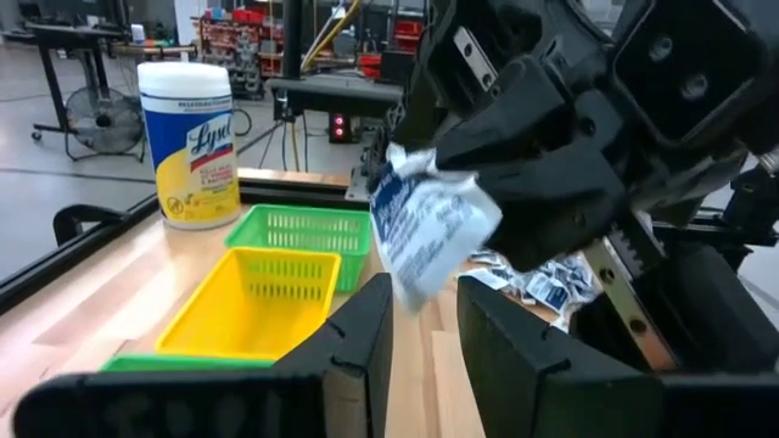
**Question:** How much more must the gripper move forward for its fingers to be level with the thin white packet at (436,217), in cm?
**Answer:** Approximately 1.2 cm

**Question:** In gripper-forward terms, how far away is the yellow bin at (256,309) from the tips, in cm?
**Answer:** Approximately 24.7 cm

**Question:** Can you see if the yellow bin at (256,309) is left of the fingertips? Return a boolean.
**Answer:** True

